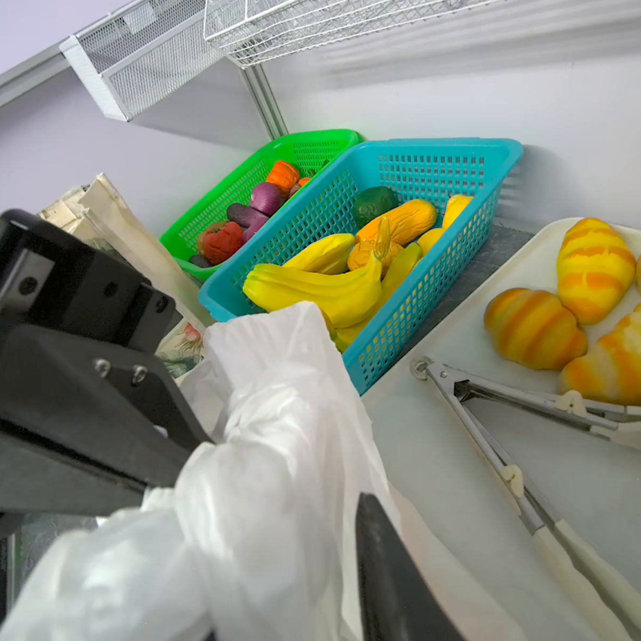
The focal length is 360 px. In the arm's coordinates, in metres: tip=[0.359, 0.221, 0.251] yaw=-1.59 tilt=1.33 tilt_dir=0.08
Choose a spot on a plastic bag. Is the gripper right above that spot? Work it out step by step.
Plastic bag: pixel (231, 556)
Where the gripper would land: (299, 514)
Offset right in the picture ≈ -0.008 m
Offset up in the picture ≈ -0.013 m
Picture right, in the arm's axes = (cos(yaw), sin(yaw)) = (cos(-1.59), sin(-1.59)) = (-0.019, -1.000)
Picture up, in the arm's axes = (-sin(yaw), cos(yaw)) = (1.000, -0.019)
Move = offset right · picture right + offset up · picture up = -0.008 · (-0.019, -1.000) + (-0.013) · (1.000, -0.019) = (-0.013, 0.008) m
Target = tip + move = (0.359, 0.221) + (-0.013, 0.008) = (0.346, 0.229) m
Length of the move = √((-0.013)² + 0.008²) = 0.015 m
Lined up (within 0.02 m)? 0.015 < 0.02, so yes
